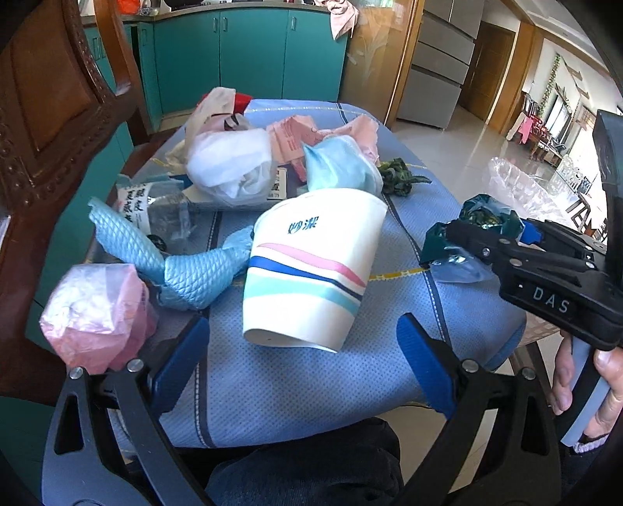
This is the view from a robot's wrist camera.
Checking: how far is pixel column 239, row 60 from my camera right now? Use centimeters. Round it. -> Roughly 113 centimeters.
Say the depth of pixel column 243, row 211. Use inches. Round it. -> Roughly 8 inches.
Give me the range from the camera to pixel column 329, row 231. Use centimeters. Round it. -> Roughly 13 centimeters.
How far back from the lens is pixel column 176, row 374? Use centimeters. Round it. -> Roughly 7 centimeters.
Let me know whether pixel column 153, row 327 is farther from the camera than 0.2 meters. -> No.
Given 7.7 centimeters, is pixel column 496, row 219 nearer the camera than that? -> No.
